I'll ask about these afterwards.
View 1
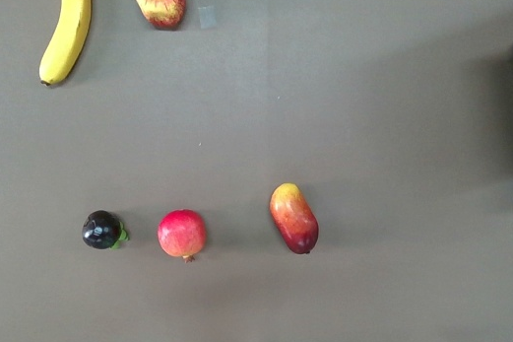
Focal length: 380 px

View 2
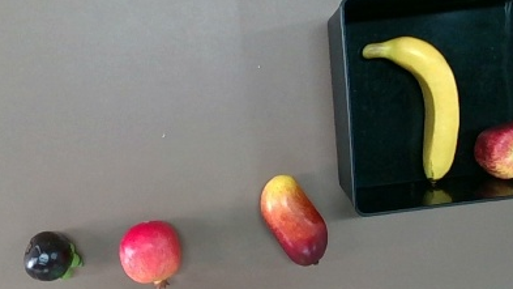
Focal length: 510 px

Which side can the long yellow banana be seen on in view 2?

right

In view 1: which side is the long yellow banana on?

left

